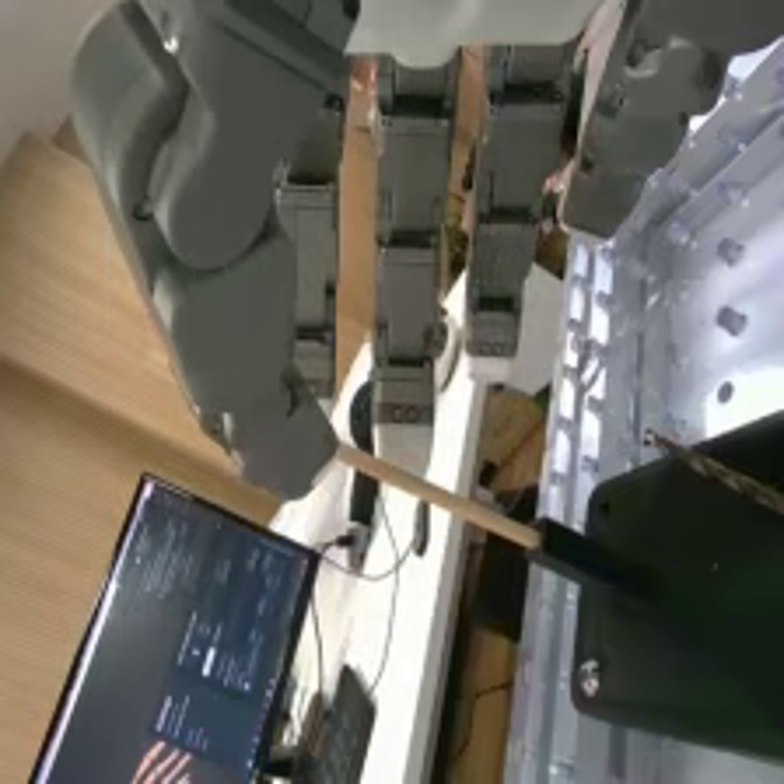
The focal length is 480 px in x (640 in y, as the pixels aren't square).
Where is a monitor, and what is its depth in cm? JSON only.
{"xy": [180, 666], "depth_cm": 76.8}
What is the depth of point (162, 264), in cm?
7.3
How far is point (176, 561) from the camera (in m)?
0.800
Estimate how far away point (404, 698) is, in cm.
51.8
